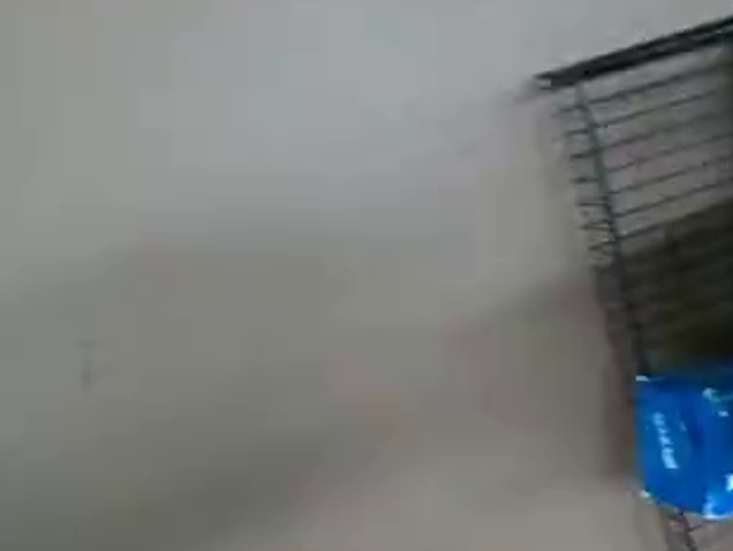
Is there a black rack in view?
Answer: Yes
